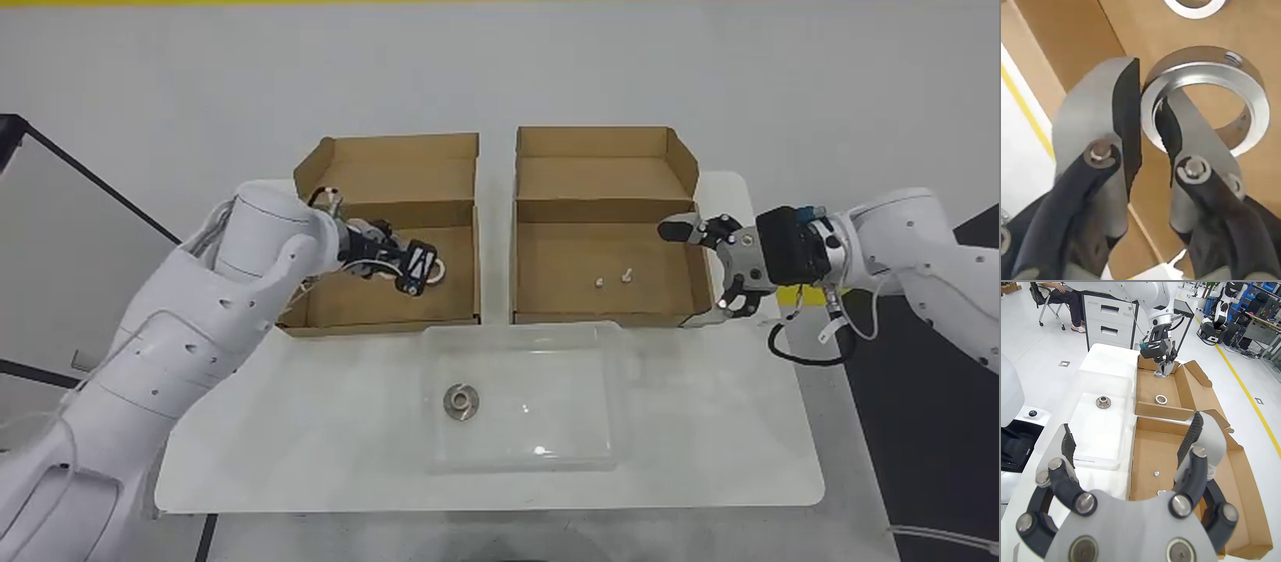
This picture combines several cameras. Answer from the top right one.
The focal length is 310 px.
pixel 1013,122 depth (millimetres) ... 2214
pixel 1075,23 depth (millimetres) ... 239
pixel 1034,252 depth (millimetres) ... 72
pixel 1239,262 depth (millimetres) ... 70
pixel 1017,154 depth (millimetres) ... 2489
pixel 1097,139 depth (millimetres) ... 92
